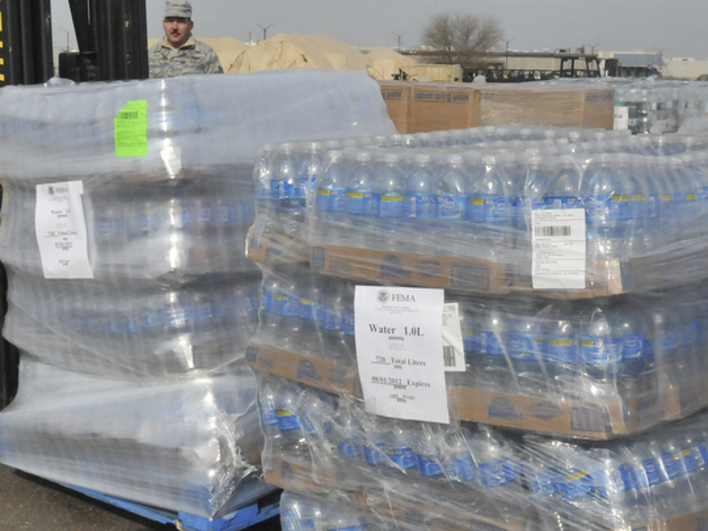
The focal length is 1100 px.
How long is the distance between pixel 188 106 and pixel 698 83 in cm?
747

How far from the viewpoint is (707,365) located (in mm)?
3150

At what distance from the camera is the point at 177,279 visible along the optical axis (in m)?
4.10

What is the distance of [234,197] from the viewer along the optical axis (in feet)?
13.7

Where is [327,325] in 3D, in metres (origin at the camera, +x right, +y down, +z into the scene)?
(-0.09, 0.19, 3.44)

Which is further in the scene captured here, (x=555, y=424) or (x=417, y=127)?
(x=417, y=127)

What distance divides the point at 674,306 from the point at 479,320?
53 centimetres

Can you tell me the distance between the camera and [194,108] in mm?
4069

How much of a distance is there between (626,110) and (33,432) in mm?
5938

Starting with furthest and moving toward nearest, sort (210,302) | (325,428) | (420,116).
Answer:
(420,116) > (210,302) > (325,428)

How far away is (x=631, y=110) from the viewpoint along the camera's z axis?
9.07 metres

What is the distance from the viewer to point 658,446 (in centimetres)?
304

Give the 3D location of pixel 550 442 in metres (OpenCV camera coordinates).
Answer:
(0.52, 0.48, 3.02)

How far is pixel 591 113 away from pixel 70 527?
14.4 feet

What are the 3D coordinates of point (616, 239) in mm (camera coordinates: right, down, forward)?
(669, -67, 2876)

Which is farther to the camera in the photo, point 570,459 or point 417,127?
point 417,127

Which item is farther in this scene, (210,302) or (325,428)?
(210,302)

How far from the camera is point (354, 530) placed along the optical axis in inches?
138

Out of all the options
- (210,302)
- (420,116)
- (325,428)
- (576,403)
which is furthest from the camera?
(420,116)

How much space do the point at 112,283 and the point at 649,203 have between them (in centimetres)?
216

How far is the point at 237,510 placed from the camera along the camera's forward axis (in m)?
4.07

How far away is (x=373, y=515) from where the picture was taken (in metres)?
3.42

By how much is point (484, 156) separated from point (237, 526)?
180cm
